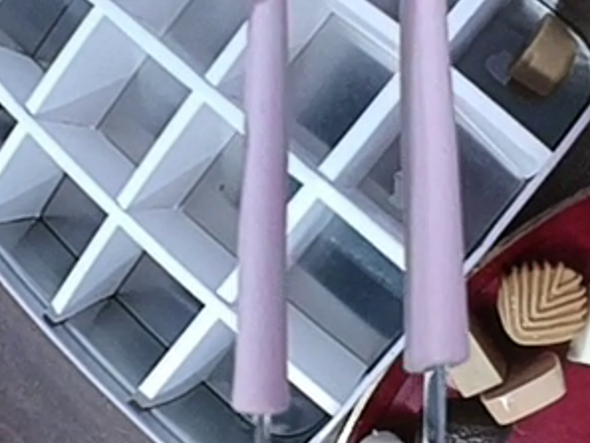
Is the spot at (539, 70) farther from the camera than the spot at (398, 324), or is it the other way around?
the spot at (398, 324)
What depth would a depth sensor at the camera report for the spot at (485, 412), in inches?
8.4 inches
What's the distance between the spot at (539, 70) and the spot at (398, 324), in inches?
3.8 inches
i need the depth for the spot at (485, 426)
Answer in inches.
8.2 inches
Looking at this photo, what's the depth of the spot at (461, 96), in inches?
6.8 inches
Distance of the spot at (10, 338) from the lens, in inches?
10.7 inches
